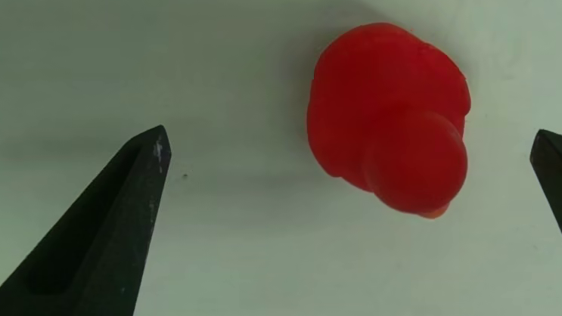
What's the range from the camera to the spot at (x=121, y=81)?
147 mm.
Distance of the spot at (x=321, y=162) from the lens?
140 mm.
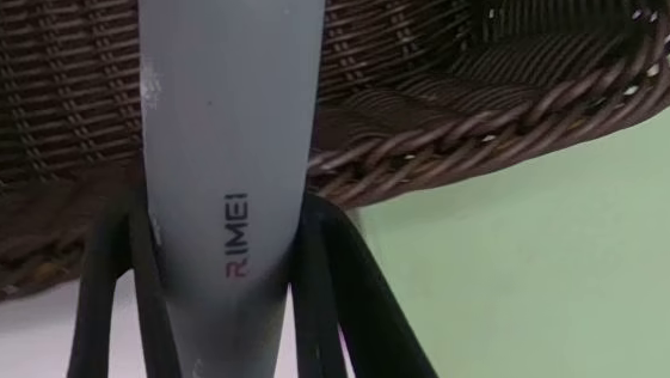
What's the range from the camera to the peeler at pixel (x=235, y=103)?
82 mm.
Distance of the spot at (x=667, y=377) from the lens?
304 mm.
